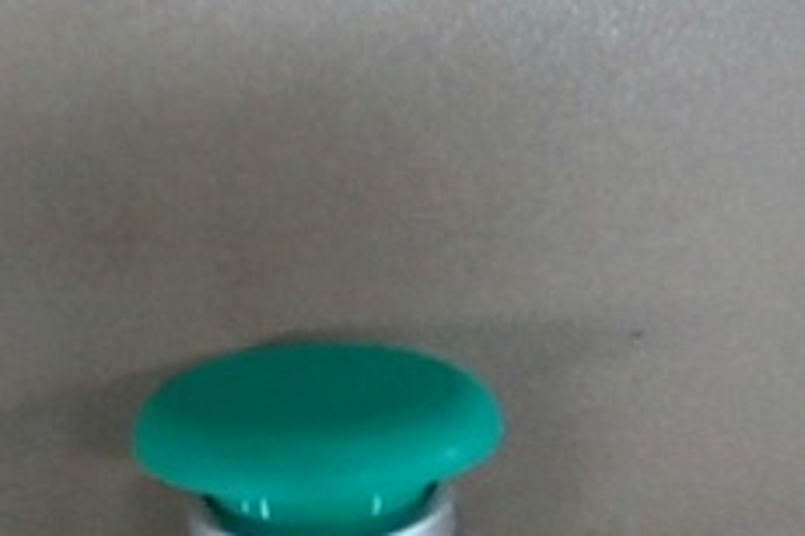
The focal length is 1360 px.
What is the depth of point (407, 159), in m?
0.159
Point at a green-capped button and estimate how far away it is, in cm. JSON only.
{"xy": [313, 439], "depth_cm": 14.1}
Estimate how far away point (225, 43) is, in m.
0.154
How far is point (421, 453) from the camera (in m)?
0.141
